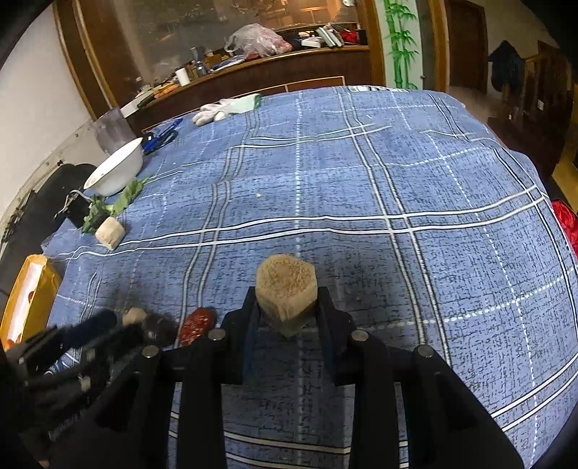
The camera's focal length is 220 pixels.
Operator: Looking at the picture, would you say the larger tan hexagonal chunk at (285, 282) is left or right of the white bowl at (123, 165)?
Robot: right
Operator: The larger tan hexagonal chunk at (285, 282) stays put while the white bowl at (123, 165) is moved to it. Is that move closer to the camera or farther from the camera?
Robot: closer
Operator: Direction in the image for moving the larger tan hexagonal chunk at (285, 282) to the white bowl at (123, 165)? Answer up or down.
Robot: up
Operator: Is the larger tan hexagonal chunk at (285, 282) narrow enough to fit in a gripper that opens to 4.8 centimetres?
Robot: yep
